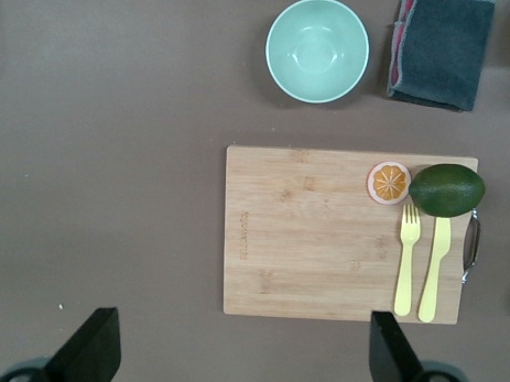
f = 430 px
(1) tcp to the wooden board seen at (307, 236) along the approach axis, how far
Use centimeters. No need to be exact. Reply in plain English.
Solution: The approach depth from the fingertips to the wooden board seen at (307, 236) is about 40cm.
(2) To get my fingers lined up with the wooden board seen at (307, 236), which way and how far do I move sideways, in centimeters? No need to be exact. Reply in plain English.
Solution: The arm's lateral step to align the jaws with the wooden board seen at (307, 236) is 6cm to the right.
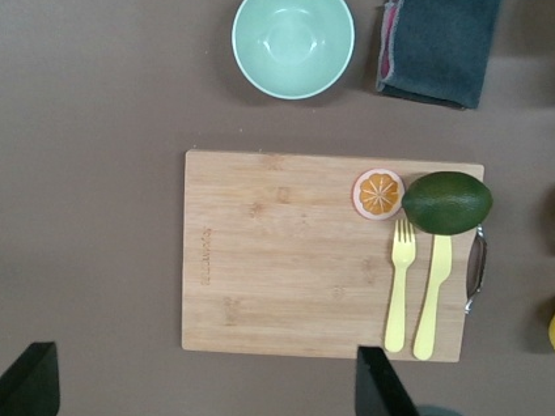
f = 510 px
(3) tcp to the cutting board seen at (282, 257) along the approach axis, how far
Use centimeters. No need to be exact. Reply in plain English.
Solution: The approach depth from the fingertips to the cutting board seen at (282, 257) is about 40cm.
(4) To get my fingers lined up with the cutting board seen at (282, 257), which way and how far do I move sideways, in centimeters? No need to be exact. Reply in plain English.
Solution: The arm's lateral step to align the jaws with the cutting board seen at (282, 257) is 6cm to the right.
